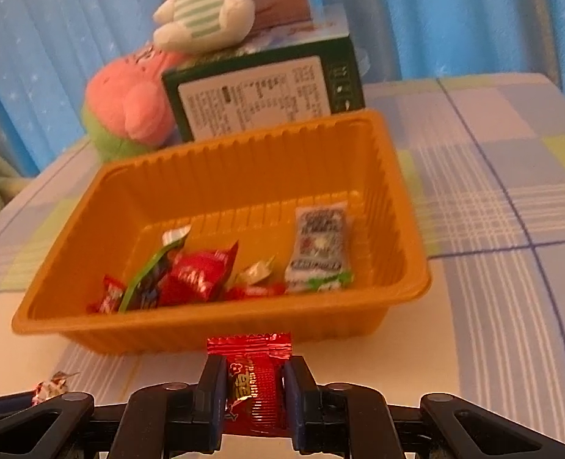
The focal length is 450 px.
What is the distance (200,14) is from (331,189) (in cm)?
23.3

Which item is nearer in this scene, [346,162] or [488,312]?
[488,312]

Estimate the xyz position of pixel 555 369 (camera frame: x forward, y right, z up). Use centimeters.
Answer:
(22.6, 16.2, -7.9)

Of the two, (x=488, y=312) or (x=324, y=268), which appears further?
(x=324, y=268)

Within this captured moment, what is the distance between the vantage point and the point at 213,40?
457 mm

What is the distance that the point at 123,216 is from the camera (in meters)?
0.42

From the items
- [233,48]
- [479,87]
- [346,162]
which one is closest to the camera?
[346,162]

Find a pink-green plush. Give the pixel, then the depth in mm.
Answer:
(128, 110), 525 mm

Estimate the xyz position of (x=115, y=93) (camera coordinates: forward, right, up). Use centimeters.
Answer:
(54.9, -21.4, 18.0)

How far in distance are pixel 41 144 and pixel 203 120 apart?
104.9cm

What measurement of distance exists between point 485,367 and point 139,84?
0.51 meters

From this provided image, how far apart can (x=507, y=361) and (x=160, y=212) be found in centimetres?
33.3

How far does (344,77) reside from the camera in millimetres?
437

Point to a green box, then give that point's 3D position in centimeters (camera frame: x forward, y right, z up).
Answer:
(269, 95), at (45.6, -1.3, 13.8)

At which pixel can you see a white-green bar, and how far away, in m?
[317, 244], 0.330 m

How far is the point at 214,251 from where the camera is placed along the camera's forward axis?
331 mm

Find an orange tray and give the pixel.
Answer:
(195,330)

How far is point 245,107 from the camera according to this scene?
1.531 feet

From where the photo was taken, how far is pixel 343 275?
30.4 cm

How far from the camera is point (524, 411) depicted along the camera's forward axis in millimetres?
212

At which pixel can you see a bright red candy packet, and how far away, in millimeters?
(253, 385), 131 millimeters

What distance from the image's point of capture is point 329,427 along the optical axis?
0.09 metres
